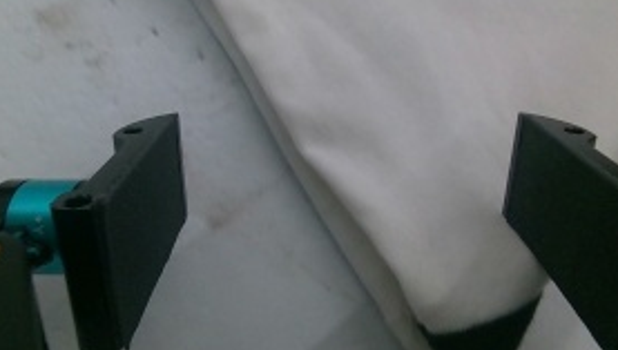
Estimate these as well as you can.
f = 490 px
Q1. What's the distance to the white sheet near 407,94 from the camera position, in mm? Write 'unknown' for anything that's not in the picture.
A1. 132 millimetres

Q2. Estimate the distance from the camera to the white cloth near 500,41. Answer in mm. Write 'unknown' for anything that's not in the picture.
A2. 147 millimetres

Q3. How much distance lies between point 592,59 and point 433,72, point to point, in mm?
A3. 58 millimetres

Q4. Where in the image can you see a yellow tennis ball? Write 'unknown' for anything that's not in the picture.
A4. unknown

